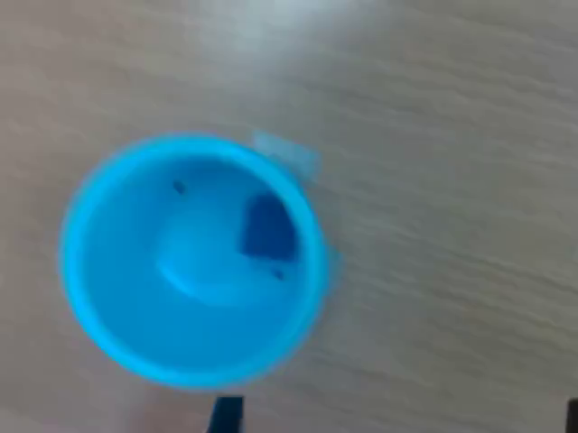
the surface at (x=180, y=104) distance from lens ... 11 in
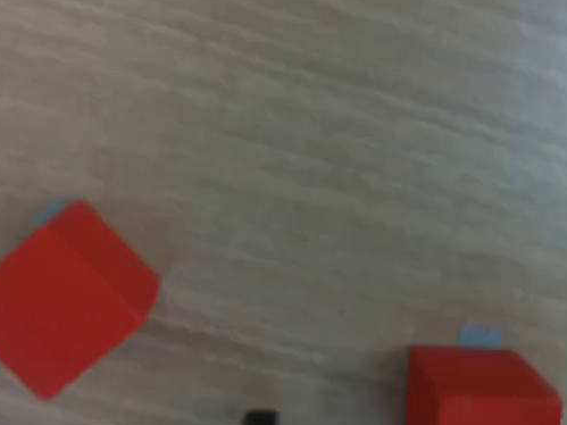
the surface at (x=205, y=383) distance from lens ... 6 in
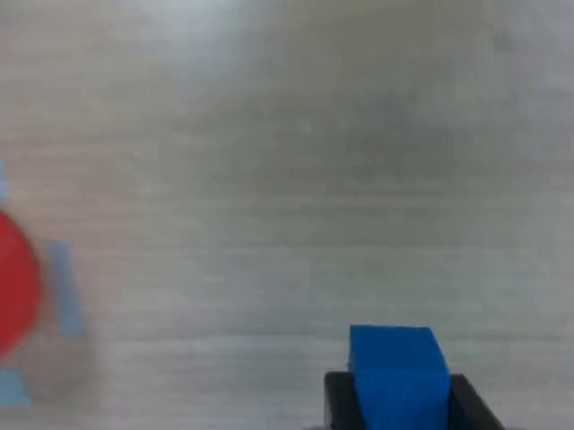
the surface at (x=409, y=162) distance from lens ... 8 in
